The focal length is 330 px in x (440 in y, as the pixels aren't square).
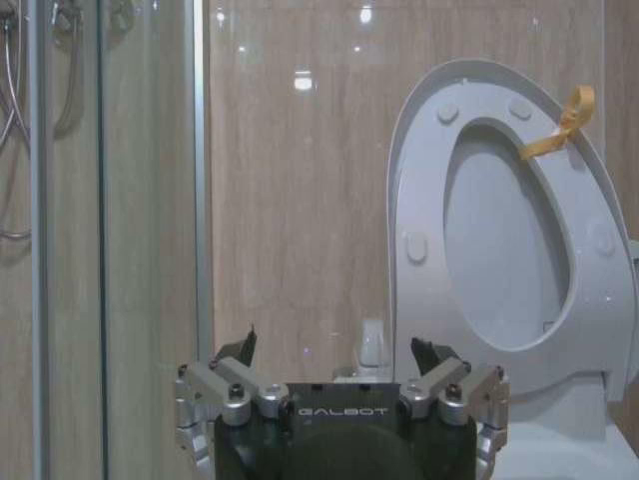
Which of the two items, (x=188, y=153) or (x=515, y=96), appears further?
(x=188, y=153)

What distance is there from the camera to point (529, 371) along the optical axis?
0.484 meters

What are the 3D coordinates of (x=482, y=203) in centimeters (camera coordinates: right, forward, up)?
(29.3, 58.0, 5.7)

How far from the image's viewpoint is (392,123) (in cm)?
87.0

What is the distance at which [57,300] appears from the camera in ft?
1.242

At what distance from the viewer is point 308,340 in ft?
2.723

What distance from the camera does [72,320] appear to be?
399mm

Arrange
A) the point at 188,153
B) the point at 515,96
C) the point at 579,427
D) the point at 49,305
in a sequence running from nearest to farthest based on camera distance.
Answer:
the point at 49,305, the point at 579,427, the point at 515,96, the point at 188,153

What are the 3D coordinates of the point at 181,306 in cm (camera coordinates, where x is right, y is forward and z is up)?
(-30.8, 72.0, -10.1)

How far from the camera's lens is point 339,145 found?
0.862 metres

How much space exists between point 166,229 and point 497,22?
37.63 inches

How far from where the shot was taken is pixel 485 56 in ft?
2.911

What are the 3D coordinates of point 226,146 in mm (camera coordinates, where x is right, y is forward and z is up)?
(-244, 843, 193)

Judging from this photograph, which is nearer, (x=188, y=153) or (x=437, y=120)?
(x=437, y=120)

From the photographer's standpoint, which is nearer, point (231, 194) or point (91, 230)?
point (91, 230)

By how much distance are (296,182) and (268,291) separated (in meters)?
0.224

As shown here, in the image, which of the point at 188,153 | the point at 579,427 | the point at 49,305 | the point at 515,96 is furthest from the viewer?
the point at 188,153

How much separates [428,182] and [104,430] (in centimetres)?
55.0

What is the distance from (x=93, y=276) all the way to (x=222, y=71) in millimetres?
565

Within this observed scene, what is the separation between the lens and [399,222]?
0.524m

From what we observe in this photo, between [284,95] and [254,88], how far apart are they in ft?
0.259

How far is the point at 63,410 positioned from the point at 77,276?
0.119 meters

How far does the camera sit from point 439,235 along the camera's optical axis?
0.513 m
